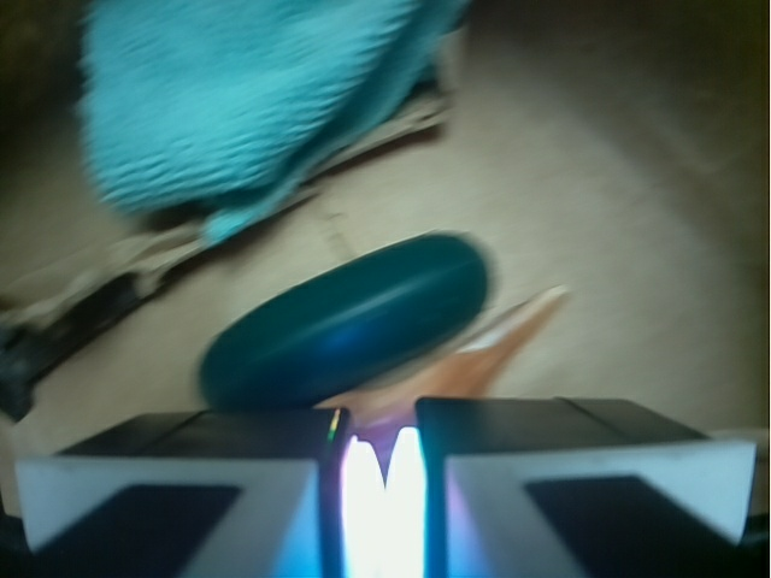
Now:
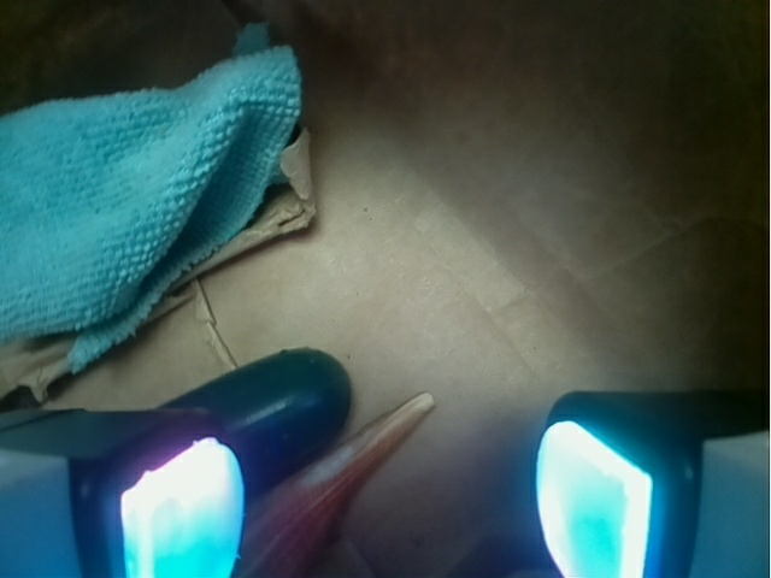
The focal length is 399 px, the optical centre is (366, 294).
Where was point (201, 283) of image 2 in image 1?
[330, 179]
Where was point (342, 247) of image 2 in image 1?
[471, 149]
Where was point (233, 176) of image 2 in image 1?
[394, 55]
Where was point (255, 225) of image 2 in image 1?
[395, 119]
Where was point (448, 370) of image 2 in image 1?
[581, 263]
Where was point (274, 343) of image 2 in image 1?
[402, 236]
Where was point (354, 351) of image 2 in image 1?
[488, 244]
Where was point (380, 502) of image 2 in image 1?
[520, 392]
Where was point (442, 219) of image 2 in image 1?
[567, 126]
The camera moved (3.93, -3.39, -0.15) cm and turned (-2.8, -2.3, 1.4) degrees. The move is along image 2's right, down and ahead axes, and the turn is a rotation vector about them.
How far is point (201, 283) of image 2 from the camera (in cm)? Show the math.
In image 1: (330, 179)
Lens distortion: small
With the camera's turn undone = (330, 179) rotated by (2.8, 2.3, -1.4) degrees = (343, 159)
Disparity in x = 343 - 201 = 142 px
Pixels from centre = 343 - 366 = -23 px
Depth = (focal length * move right - pixels from centre * move ahead) / disparity = (399 * 3.93 - (-23) * (-0.15)) / 142 = (1568.07 - 3.45) / 142 = 1564.62 / 142 = 11.0 cm
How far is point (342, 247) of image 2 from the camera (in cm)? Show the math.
In image 1: (471, 149)
Lens distortion: small
With the camera's turn undone = (471, 149) rotated by (2.8, 2.3, -1.4) degrees = (487, 122)
Disparity in x = 487 - 342 = 145 px
Pixels from centre = 487 - 366 = 121 px
Depth = (focal length * move right - pixels from centre * move ahead) / disparity = (399 * 3.93 - 121 * (-0.15)) / 145 = (1568.07 - (-18.15)) / 145 = 1586.22 / 145 = 10.9 cm
